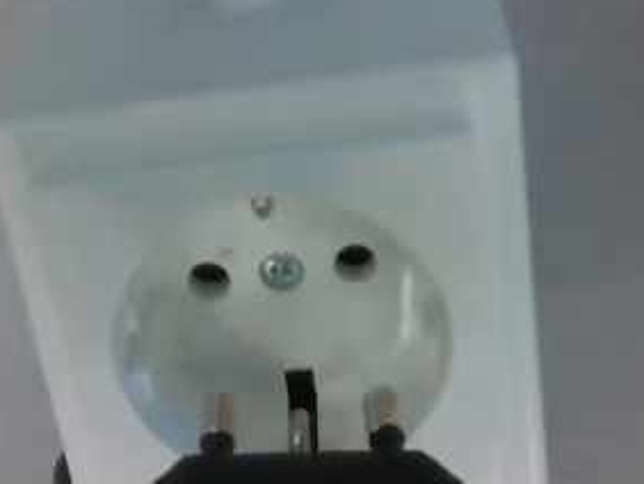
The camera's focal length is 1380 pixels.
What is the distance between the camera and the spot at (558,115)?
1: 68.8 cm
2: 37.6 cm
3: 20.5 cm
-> 3: 20.5 cm
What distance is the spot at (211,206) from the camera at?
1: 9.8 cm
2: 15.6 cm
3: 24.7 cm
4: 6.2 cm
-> 2: 15.6 cm
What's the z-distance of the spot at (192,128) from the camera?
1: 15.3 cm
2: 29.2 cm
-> 1: 15.3 cm
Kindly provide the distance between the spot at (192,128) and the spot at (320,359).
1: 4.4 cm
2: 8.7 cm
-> 1: 4.4 cm
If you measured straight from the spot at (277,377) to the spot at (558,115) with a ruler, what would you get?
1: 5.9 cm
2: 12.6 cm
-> 1: 5.9 cm
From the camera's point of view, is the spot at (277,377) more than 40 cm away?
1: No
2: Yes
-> 1: No
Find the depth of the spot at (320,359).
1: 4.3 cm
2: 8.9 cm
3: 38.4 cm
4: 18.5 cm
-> 4: 18.5 cm
